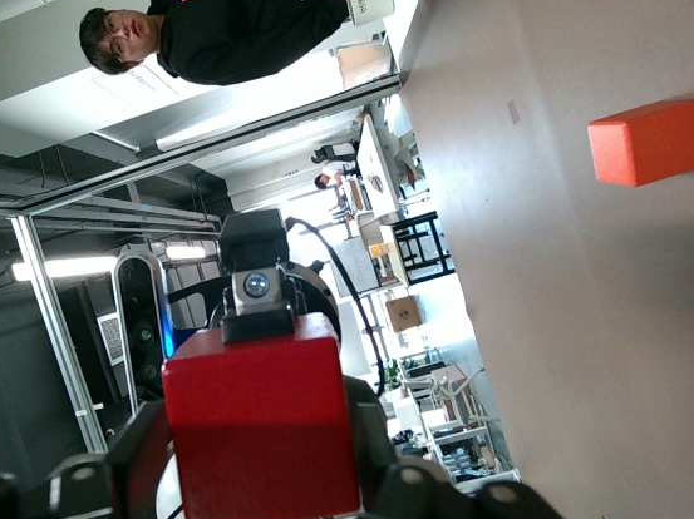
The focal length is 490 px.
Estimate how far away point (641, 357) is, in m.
0.510
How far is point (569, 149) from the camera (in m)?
0.531
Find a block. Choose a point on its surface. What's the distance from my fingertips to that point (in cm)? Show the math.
Where the fingertips would meet: pixel (263, 428), depth ~ 16.4 cm
Block: pixel (641, 146), depth ~ 34.7 cm
Forward = object depth - fingertip depth = 34.7 - 16.4 = 18.3 cm
Right of the fingertips ~ 26.1 cm
Down from the fingertips ~ -13.6 cm
Straight-line distance = sqrt(forward**2 + right**2 + down**2) = sqrt(18.3**2 + 26.1**2 + (-13.6)**2) = 34.7 cm
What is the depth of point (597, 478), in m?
0.740
